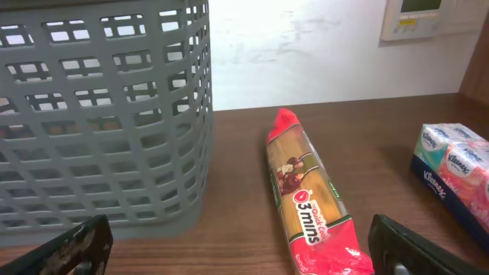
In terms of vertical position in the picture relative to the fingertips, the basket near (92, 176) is further up.
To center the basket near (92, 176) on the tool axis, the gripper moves 14.2 cm to the left and 6.0 cm down.
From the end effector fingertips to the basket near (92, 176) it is 19.7 cm.
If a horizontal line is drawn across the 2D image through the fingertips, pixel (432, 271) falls below it.
